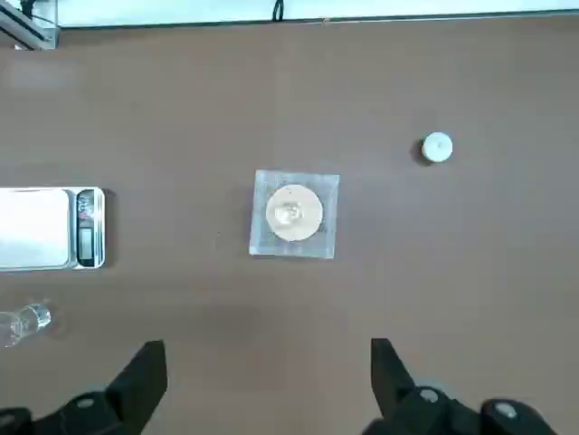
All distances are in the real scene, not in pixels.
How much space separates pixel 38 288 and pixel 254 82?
0.558 m

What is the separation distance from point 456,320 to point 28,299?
797 millimetres

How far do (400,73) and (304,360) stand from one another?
0.558 meters

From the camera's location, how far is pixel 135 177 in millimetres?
651

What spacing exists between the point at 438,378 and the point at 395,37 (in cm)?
63.5

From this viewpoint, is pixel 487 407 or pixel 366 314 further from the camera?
pixel 366 314

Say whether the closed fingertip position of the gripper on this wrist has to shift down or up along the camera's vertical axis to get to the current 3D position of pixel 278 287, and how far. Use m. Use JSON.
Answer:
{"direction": "down", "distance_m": 0.072}

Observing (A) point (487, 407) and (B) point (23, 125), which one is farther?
(B) point (23, 125)

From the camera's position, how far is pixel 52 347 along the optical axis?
0.650m

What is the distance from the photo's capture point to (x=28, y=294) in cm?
65.1

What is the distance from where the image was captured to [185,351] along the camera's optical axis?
25.44 inches

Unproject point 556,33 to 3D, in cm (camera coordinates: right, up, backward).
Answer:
(49.0, 34.0, -64.2)

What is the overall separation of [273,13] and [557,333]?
2.597 ft

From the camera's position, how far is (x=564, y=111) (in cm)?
64.0

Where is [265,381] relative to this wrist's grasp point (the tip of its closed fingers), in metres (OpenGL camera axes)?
(-0.038, -0.246, -0.489)

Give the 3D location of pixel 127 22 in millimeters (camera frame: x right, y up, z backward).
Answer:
(-310, 373, -659)

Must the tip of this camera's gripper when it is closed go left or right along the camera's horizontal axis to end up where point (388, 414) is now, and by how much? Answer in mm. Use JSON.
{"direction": "right", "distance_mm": 37}

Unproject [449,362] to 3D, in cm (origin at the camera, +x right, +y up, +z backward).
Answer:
(29.1, -26.4, -63.9)

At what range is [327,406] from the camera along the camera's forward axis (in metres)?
0.642

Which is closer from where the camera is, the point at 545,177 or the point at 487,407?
the point at 487,407

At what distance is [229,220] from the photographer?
0.648 metres

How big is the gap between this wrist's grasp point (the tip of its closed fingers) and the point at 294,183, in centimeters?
38.3

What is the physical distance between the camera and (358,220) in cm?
64.5

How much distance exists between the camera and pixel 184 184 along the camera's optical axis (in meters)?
0.650

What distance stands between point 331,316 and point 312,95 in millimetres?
410
